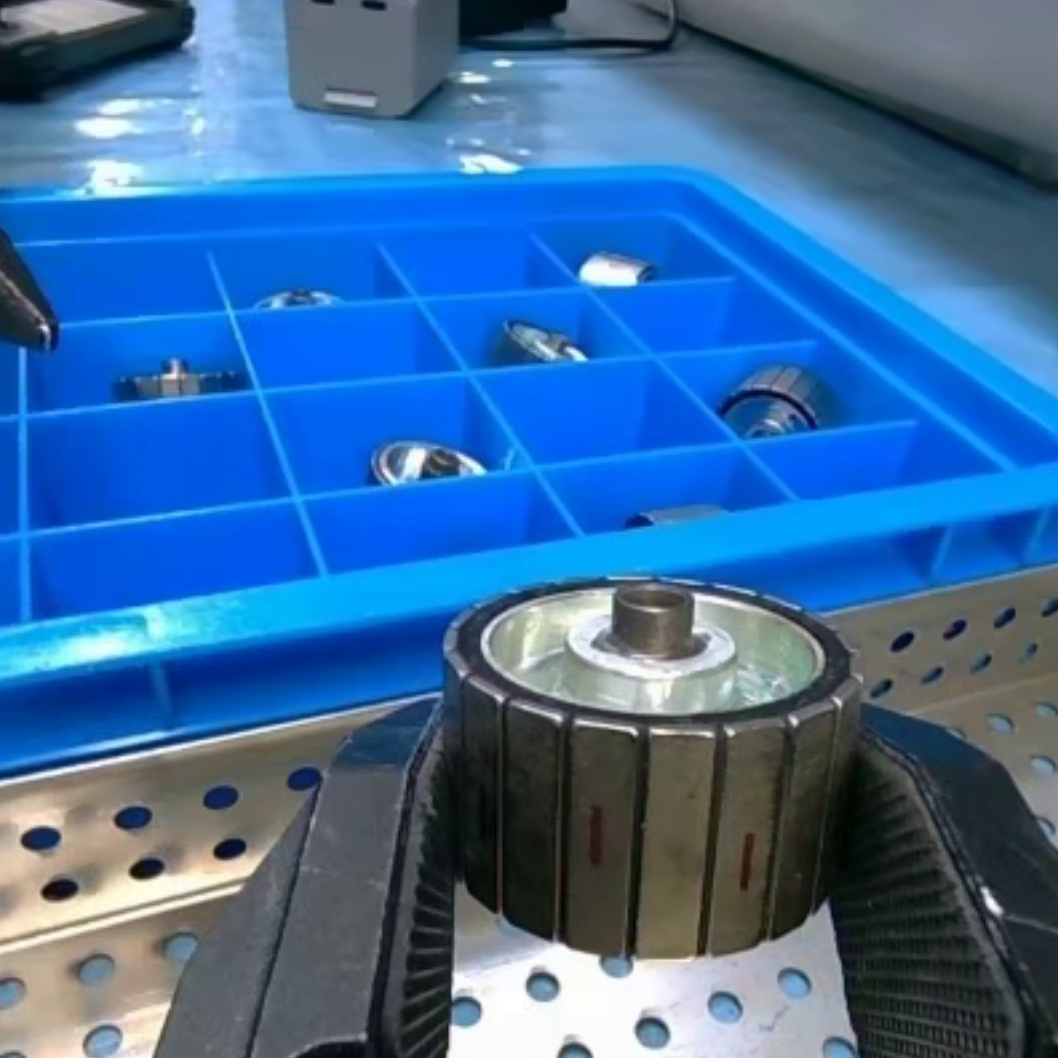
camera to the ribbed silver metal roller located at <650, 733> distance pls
76 millimetres

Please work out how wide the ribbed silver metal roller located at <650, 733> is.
32 millimetres

